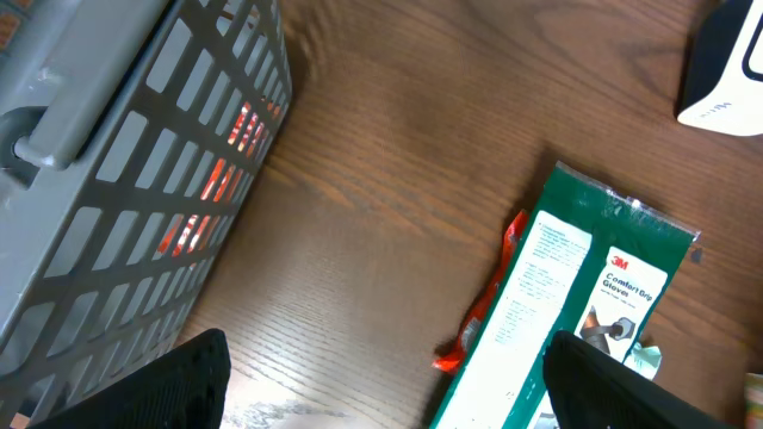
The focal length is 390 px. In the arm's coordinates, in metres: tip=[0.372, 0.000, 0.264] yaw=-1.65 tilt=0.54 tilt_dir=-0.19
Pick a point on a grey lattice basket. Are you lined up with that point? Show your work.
Grey lattice basket: at (117, 221)
Where the gripper would land: (362, 274)
Offset right in the picture ≈ -0.105 m
Offset up in the picture ≈ 0.035 m
Picture right, in the arm's axes = (cos(yaw), sin(yaw)) = (cos(-1.65), sin(-1.65)) = (-0.079, -0.997)
Picture up, in the arm's axes = (-sin(yaw), cos(yaw)) = (0.997, -0.079)
Move = offset right * picture right + offset up * picture up = -0.105 * (-0.079, -0.997) + 0.035 * (0.997, -0.079) = (0.043, 0.102) m
Goal = tip + move = (0.372, 0.000) + (0.043, 0.102) = (0.415, 0.102) m
Length of the move = sqrt(0.043^2 + 0.102^2) = 0.111 m
Lined up (within 0.02 m)? 0.111 >= 0.02, so no
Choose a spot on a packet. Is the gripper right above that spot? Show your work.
Packet: at (602, 248)
Where the gripper would land: (362, 274)
Offset right in the picture ≈ 0.204 m
Offset up in the picture ≈ 0.026 m
Picture right, in the arm's axes = (cos(yaw), sin(yaw)) = (cos(-1.65), sin(-1.65)) = (-0.079, -0.997)
Picture up, in the arm's axes = (-sin(yaw), cos(yaw)) = (0.997, -0.079)
Move = offset right * picture right + offset up * picture up = 0.204 * (-0.079, -0.997) + 0.026 * (0.997, -0.079) = (0.010, -0.205) m
Goal = tip + move = (0.372, 0.000) + (0.010, -0.205) = (0.382, -0.205) m
Length of the move = sqrt(0.010^2 + (-0.205)^2) = 0.205 m
Lined up (within 0.02 m)? 0.205 >= 0.02, so no
